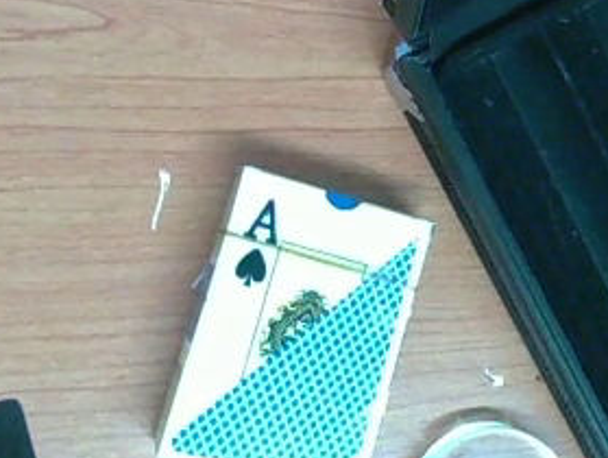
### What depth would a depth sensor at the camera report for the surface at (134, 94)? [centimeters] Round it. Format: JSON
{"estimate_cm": 28}

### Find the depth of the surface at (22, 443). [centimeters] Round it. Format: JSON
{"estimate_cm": 10}

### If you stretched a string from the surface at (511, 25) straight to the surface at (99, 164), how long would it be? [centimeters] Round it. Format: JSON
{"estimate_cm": 14}

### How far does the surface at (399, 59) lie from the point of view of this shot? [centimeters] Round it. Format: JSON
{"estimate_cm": 27}

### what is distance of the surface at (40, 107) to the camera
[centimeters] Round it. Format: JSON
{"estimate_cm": 27}

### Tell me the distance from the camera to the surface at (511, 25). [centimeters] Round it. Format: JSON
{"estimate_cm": 28}

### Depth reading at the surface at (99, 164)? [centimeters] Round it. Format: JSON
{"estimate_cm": 28}

